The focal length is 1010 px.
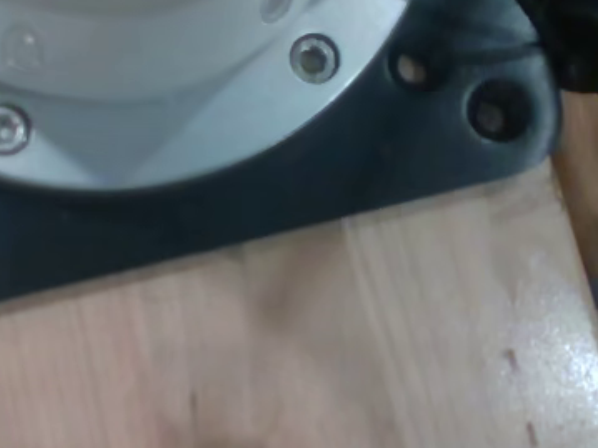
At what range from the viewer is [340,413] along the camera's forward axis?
0.185 meters

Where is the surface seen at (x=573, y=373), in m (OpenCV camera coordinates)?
(0.051, 0.028, 0.194)

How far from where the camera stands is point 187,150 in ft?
0.532

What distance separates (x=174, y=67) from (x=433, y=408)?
9.6 centimetres

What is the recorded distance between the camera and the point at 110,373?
17.8 cm

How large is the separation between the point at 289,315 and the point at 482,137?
0.049 meters

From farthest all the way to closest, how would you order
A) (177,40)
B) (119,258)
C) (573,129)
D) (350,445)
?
1. (573,129)
2. (350,445)
3. (119,258)
4. (177,40)

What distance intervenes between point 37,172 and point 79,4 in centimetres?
7.1

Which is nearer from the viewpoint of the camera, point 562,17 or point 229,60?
point 229,60

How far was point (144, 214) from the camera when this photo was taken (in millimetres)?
163

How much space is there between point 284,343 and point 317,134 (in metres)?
0.040

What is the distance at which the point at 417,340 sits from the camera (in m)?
0.189

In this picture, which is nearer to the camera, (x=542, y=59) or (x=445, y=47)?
(x=445, y=47)

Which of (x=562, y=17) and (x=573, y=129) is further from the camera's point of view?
(x=573, y=129)

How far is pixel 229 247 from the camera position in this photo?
0.605 ft

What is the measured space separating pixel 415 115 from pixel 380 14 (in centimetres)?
2.4

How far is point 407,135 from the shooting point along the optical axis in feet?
0.619

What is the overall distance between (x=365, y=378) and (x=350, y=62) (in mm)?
58

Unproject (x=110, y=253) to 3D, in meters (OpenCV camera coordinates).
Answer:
(-0.031, 0.005, 0.165)

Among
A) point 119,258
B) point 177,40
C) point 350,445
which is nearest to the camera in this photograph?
point 177,40

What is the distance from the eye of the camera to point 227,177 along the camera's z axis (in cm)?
16.6

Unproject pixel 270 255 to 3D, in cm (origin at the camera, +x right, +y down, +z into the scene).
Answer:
(-0.5, 0.6, 18.6)

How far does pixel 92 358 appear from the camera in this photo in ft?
0.582
